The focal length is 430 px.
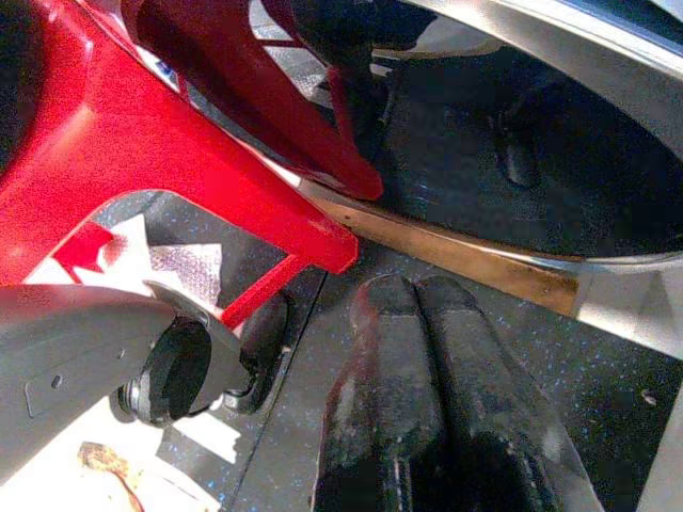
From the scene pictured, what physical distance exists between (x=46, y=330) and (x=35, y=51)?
0.160 meters

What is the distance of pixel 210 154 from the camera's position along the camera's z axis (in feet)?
1.049

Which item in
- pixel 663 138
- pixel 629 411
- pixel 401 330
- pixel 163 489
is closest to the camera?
pixel 401 330

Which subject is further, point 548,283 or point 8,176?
point 548,283

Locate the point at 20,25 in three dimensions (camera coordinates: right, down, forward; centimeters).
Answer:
(-18.0, -12.8, 23.8)

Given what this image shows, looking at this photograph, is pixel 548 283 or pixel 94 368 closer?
pixel 94 368

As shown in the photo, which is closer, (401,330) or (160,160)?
(401,330)

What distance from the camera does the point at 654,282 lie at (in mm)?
666

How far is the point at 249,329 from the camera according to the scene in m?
0.644

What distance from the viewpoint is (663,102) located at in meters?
0.138

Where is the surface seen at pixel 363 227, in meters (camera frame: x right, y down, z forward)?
(0.030, -0.045, 0.694)

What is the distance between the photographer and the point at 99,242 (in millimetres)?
715

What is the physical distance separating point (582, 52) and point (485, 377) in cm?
11.9

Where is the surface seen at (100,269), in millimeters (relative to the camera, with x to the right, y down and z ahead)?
(-405, 22, 711)

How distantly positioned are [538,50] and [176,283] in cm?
66.0

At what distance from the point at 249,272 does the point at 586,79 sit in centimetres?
59.4

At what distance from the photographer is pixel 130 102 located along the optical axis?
0.259 m

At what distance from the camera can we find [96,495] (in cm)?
71.0

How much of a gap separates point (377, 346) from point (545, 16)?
0.116 metres

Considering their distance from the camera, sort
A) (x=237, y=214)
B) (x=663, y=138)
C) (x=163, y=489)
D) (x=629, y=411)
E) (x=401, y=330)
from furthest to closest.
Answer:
(x=163, y=489)
(x=629, y=411)
(x=237, y=214)
(x=663, y=138)
(x=401, y=330)

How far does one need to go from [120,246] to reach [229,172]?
0.475m

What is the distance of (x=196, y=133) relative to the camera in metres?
0.305

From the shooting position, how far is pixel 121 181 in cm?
27.9
